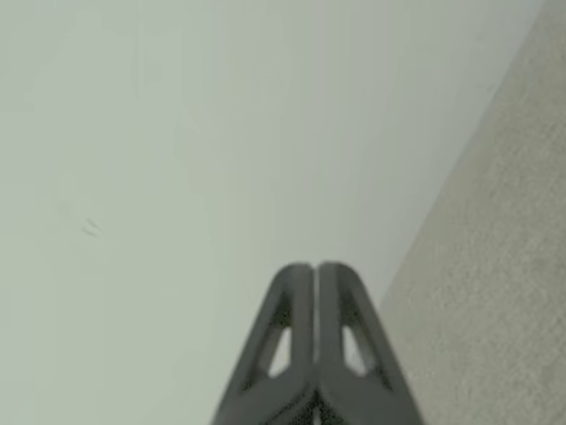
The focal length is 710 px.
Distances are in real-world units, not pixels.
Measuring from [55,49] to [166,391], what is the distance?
0.414 m

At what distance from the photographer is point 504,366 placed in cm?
28.6

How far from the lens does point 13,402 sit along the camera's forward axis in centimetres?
84.7

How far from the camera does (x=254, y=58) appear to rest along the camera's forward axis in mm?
623

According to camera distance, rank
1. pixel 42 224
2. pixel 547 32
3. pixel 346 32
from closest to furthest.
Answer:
pixel 547 32
pixel 346 32
pixel 42 224

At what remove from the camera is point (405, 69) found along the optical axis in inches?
24.45

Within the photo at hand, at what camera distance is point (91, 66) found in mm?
630

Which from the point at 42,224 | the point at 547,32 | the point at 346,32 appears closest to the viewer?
the point at 547,32

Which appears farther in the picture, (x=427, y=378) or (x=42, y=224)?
(x=42, y=224)

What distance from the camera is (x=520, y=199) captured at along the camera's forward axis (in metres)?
0.320

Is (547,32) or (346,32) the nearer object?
(547,32)

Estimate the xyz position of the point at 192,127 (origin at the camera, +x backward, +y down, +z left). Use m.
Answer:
(-0.658, -0.078, 0.083)

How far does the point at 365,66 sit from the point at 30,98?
300mm

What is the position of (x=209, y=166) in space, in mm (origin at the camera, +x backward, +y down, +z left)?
(-677, -44, 70)

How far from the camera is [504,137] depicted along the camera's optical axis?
36.4 centimetres

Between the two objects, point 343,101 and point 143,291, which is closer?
point 343,101

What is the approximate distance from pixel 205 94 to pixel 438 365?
37.3cm

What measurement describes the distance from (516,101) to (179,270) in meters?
0.457

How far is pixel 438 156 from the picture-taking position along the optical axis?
65.9cm

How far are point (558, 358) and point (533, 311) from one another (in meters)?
0.029

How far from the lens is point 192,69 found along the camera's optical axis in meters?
0.629

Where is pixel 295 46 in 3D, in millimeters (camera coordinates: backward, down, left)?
(-616, -143, -11)

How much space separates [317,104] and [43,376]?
46.1 centimetres
